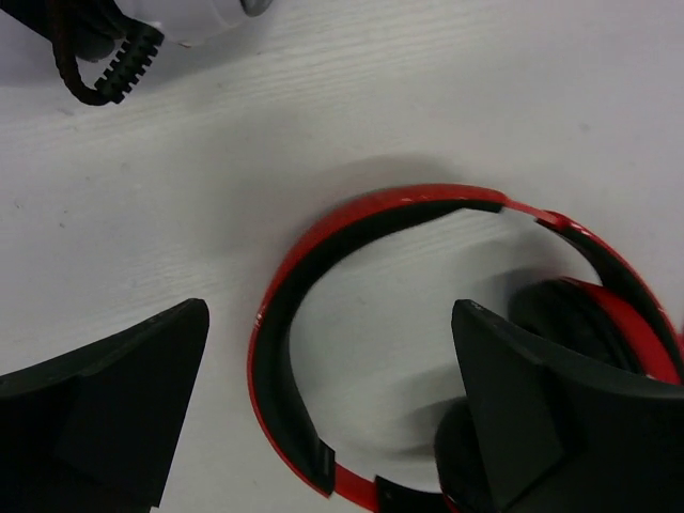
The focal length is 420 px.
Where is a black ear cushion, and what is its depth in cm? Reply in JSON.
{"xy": [552, 309], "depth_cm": 18.9}
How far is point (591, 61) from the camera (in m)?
0.20
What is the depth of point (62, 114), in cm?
17.6
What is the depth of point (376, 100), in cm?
19.4
